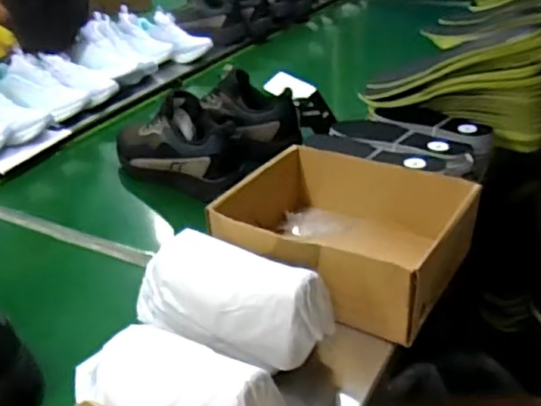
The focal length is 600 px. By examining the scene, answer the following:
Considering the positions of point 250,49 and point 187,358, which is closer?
point 187,358

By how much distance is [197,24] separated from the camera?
1.60 m

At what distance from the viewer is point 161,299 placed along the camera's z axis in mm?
642

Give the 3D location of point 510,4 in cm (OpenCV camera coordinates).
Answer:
(60.1, -49.9, 153.5)

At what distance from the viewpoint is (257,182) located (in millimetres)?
790

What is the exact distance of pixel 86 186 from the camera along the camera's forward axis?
1.13 meters

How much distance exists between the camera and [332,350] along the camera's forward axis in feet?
2.12

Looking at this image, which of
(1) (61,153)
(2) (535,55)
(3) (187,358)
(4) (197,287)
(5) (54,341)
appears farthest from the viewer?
(1) (61,153)

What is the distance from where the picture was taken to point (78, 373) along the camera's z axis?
58.9 cm

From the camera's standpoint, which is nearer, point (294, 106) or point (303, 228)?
point (303, 228)

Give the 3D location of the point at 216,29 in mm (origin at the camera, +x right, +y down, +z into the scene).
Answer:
(-145, -469, 1603)

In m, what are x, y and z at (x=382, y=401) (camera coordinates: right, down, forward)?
(0.178, 0.316, 0.973)

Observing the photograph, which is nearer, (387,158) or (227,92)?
(387,158)

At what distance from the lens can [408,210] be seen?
823mm

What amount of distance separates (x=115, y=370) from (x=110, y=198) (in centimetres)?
58.9

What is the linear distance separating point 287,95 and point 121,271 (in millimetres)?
422

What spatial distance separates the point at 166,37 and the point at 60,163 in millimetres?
466

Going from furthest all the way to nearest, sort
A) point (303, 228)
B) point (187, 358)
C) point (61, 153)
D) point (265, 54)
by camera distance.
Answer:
point (265, 54) > point (61, 153) > point (303, 228) > point (187, 358)

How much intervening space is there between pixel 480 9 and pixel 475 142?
2.588 ft

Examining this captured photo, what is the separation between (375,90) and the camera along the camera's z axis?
106.4 cm

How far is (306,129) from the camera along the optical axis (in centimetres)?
107.7

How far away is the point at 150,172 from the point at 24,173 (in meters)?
0.29

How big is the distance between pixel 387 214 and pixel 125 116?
0.70 m
